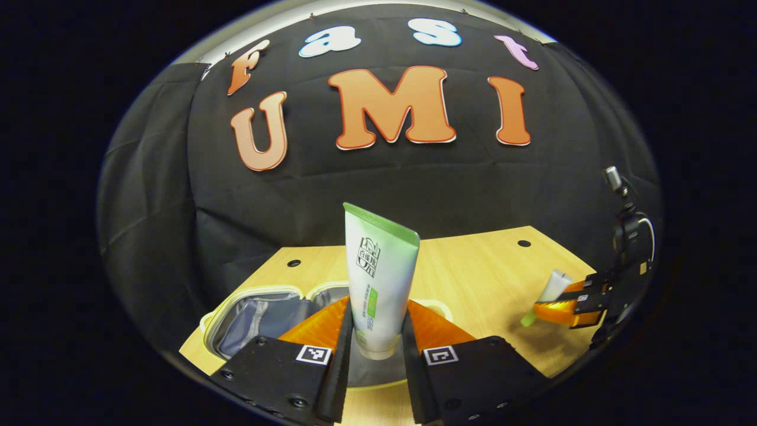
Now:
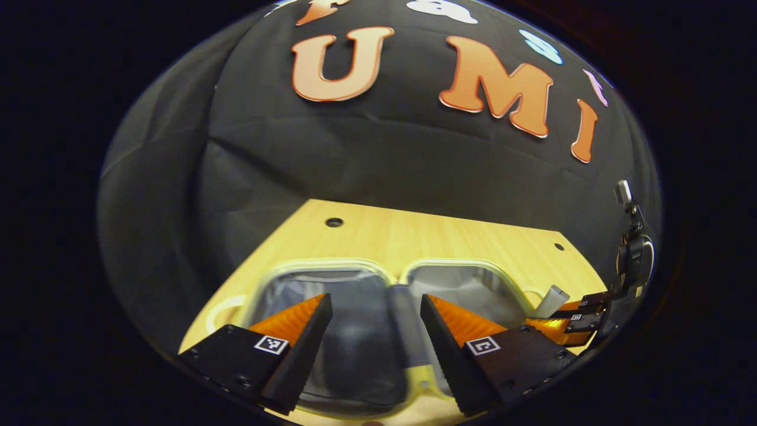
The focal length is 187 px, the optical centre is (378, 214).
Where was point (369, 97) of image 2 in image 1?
[289, 161]
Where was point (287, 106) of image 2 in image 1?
[243, 176]
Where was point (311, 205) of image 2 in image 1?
[281, 252]
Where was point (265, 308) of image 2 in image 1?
[235, 317]
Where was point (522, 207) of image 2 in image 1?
[465, 214]
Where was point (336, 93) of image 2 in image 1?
[269, 162]
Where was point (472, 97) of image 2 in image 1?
[363, 133]
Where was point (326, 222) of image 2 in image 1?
[288, 264]
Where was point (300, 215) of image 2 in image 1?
[272, 260]
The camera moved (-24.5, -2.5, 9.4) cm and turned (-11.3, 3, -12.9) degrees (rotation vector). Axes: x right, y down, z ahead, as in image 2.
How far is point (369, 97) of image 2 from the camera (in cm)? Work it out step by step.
Match in image 1: (289, 161)
Lens distortion: too large to triangulate
Depth by eye ~ 41.4 cm
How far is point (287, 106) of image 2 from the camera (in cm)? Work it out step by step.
Match in image 1: (243, 176)
Lens distortion: too large to triangulate
Depth by eye ~ 43.8 cm
